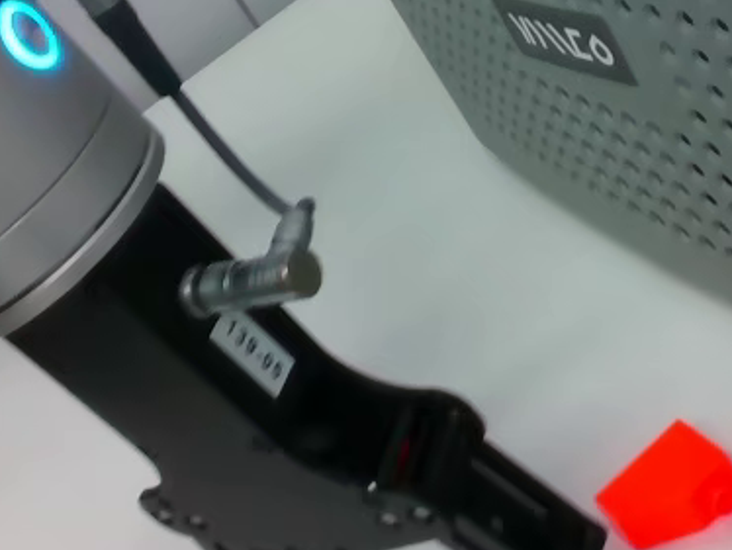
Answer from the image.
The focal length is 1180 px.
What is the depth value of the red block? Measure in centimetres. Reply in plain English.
About 29.3 cm.
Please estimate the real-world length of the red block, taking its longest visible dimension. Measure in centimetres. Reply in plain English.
Approximately 3.3 cm.
